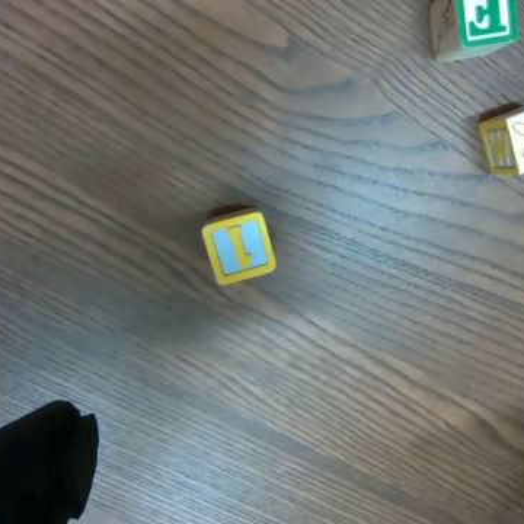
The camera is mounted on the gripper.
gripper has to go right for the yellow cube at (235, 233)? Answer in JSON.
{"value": false}
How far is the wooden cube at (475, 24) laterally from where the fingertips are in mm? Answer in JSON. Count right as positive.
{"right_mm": 77}
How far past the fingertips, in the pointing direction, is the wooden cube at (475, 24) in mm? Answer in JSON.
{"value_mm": 180}
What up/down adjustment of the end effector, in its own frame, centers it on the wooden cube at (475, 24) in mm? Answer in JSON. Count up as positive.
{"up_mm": 76}
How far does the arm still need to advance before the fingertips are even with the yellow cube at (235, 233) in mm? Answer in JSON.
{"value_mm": 136}
